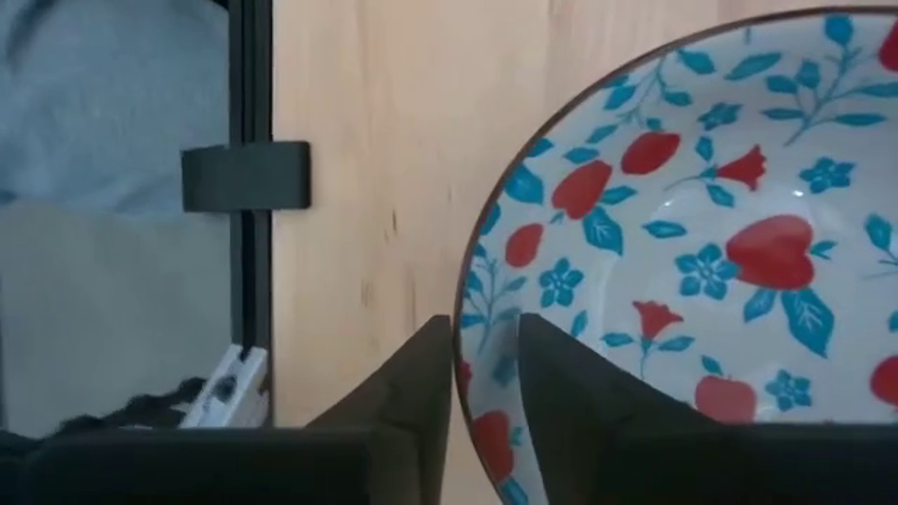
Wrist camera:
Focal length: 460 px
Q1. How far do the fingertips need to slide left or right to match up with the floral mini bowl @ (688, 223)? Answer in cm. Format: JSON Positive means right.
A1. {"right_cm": 5.1}

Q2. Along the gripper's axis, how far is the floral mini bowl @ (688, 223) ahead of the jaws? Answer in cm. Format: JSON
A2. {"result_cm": 1.5}

